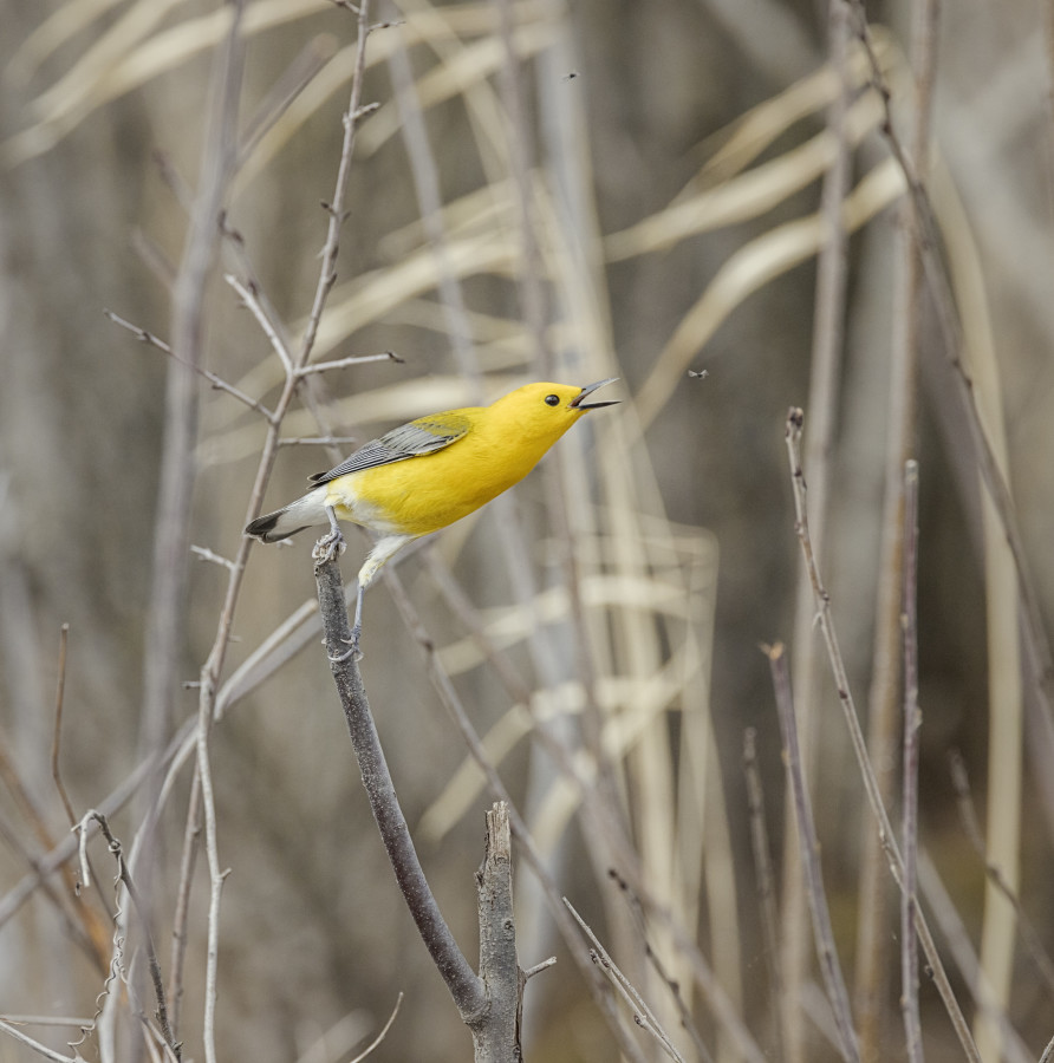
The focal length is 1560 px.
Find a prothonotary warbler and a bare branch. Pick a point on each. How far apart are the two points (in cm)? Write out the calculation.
Prothonotary warbler: pixel (429, 473), depth ≈ 54.0 cm
Bare branch: pixel (389, 800), depth ≈ 49.6 cm
Offset across the image ≈ 10.6 cm
Depth offset = 54.0 - 49.6 = 4.4 cm
Straight-line distance = sqrt(offset across the image^2 + depth offset^2) = sqrt(10.6^2 + 4.4^2) = 11.5 cm
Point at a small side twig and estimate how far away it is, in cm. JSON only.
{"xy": [58, 728], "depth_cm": 58.4}
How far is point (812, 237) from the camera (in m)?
0.865
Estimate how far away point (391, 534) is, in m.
0.566
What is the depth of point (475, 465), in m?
0.530
